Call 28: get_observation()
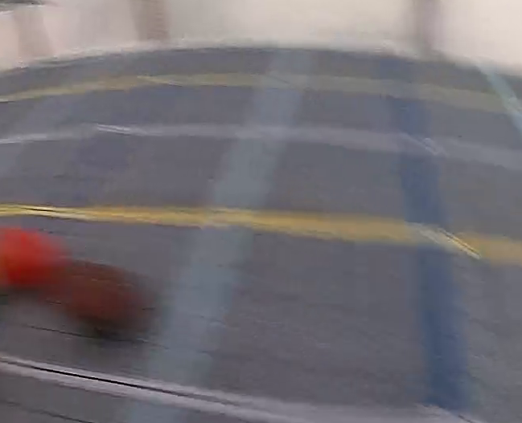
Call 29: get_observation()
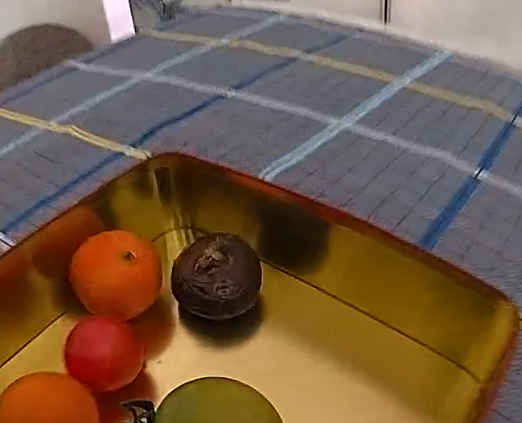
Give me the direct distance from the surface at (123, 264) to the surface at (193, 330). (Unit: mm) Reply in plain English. roughly 42 mm
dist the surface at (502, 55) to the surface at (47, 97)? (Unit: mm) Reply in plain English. Around 782 mm.
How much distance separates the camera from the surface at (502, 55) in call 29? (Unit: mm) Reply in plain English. Roughly 826 mm from the viewpoint.
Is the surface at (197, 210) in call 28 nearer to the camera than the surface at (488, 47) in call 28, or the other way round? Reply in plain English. Going with the surface at (197, 210) in call 28.
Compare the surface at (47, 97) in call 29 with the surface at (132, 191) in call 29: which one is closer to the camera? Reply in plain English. The surface at (132, 191) in call 29 is in front.
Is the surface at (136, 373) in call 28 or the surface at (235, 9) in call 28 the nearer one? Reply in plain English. The surface at (136, 373) in call 28 sits closer.
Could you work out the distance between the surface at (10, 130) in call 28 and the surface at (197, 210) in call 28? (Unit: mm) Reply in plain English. It comes to 241 mm.
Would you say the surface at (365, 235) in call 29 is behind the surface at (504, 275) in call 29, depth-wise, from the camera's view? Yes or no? no
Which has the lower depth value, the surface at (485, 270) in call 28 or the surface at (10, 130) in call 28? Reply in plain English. I'd say the surface at (485, 270) in call 28.
